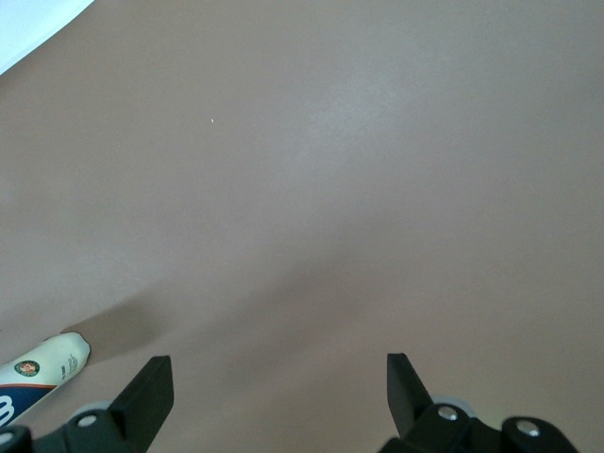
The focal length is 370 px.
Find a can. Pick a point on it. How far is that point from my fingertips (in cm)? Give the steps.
Where the fingertips would meet: pixel (280, 360), depth ~ 16.4 cm
Can: pixel (40, 373), depth ~ 51.0 cm
Forward = object depth - fingertip depth = 51.0 - 16.4 = 34.6 cm
Right of the fingertips ~ -36.2 cm
Down from the fingertips ~ 14.5 cm
Straight-line distance = sqrt(forward**2 + right**2 + down**2) = sqrt(34.6**2 + (-36.2)**2 + 14.5**2) = 52.1 cm
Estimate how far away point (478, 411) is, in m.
0.598
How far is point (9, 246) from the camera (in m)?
0.600
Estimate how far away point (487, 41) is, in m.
0.524
